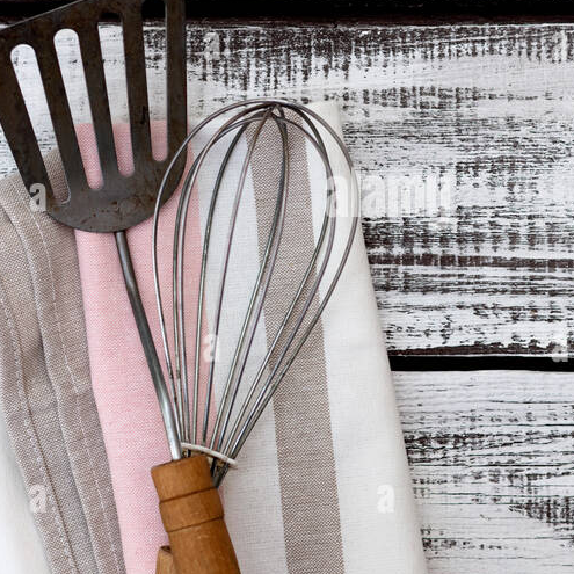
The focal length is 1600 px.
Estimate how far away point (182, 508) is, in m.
0.540
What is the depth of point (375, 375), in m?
0.593
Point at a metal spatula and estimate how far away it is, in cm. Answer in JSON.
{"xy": [115, 218], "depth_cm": 58.3}
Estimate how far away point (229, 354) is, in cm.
58.8
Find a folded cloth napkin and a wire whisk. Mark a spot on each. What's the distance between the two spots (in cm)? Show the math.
Folded cloth napkin: at (276, 521), depth ≈ 58.5 cm
Wire whisk: at (282, 278), depth ≈ 59.3 cm
Difference in the image plane ≈ 8.8 cm
Depth difference = 59.3 - 58.5 = 0.8 cm
Distance = √(difference in the image plane² + depth difference²) = √(8.8² + 0.8²) = 8.8 cm
